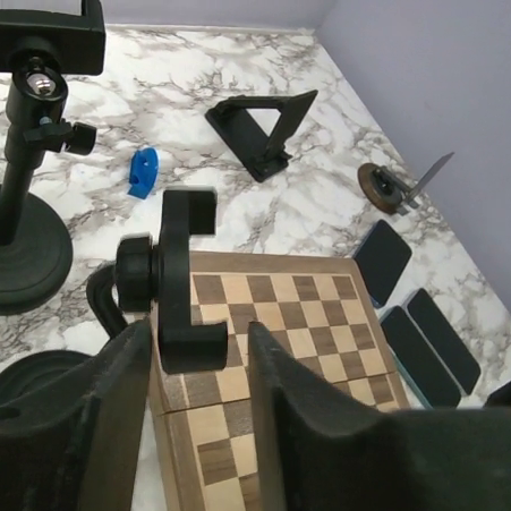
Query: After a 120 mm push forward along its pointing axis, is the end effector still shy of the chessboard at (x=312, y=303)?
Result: Yes.
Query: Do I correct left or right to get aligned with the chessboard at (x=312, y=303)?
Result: I'd say right.
